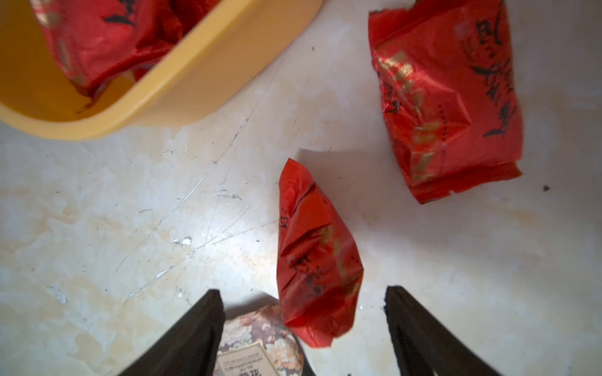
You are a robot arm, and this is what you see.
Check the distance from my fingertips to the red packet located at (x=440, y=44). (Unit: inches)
It's 4.9 in.
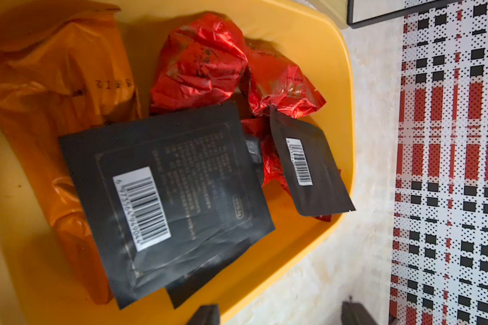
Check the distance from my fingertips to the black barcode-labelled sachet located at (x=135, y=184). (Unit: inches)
It's 3.5 in.
